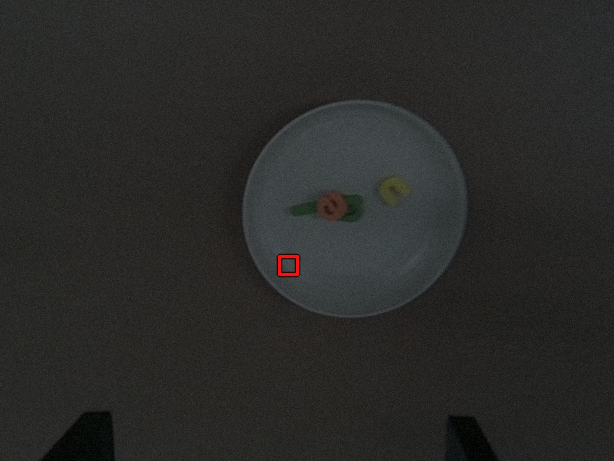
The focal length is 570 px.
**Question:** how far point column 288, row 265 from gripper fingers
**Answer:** 37 centimetres

